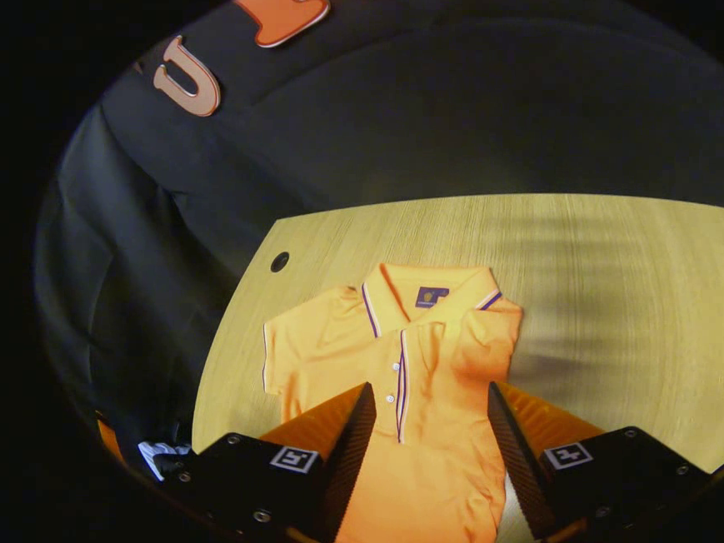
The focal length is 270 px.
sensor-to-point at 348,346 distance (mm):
330
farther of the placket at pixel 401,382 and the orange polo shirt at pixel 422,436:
placket
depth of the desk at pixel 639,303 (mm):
163
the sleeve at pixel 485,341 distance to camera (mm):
233
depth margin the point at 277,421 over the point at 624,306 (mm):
152
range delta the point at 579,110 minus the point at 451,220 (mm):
-220
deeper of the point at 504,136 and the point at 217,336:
point at 217,336
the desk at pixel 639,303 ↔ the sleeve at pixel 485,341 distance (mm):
184
